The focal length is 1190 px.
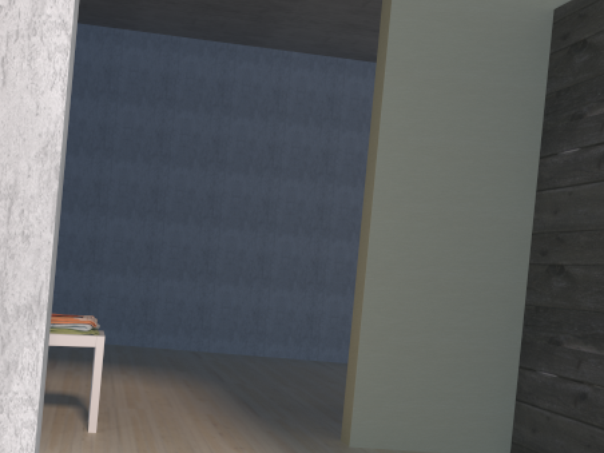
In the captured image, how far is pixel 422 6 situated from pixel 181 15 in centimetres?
448

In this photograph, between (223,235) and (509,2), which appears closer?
(509,2)

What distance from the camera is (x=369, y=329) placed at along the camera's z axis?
5493 millimetres

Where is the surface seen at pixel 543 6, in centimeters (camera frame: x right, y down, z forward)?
(114, -104, 567)

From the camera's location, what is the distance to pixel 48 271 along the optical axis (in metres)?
1.58

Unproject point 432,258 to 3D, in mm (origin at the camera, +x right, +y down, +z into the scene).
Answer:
(612, 151, 5554)

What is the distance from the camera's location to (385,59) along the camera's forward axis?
5.55 m

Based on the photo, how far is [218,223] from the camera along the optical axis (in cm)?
1066

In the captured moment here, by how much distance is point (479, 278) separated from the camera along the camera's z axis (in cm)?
559

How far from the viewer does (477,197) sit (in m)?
5.60

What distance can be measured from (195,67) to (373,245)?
18.1 feet

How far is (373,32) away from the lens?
9648mm

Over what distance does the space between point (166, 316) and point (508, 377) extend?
5.43 m

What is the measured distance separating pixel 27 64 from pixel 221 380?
6.66 meters

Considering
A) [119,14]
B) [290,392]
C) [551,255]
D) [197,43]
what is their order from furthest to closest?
1. [197,43]
2. [119,14]
3. [290,392]
4. [551,255]

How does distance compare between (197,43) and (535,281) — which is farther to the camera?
(197,43)

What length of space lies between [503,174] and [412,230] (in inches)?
20.4

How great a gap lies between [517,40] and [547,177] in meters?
0.67

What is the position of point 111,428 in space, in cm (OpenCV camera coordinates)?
(-87, 92, 538)

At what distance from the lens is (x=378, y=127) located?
218 inches

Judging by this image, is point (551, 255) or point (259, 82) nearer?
point (551, 255)

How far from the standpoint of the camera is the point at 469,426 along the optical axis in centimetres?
557

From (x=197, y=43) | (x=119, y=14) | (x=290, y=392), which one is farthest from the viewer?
(x=197, y=43)
